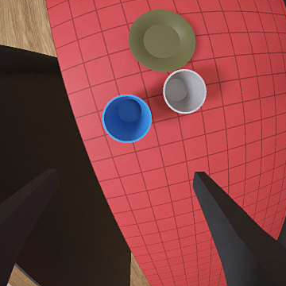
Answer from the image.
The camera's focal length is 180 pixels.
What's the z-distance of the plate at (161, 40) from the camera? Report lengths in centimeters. I'd say 32.5 cm.
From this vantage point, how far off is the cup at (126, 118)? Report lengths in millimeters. I'd say 379 mm.
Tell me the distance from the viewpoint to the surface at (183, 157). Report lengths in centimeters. The surface at (183, 157) sits about 41.8 cm away.
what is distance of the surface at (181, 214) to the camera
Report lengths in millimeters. Looks like 479 mm.
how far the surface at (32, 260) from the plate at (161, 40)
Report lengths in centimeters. It comes to 69.2 cm.
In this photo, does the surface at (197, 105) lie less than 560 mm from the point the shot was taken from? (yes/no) yes
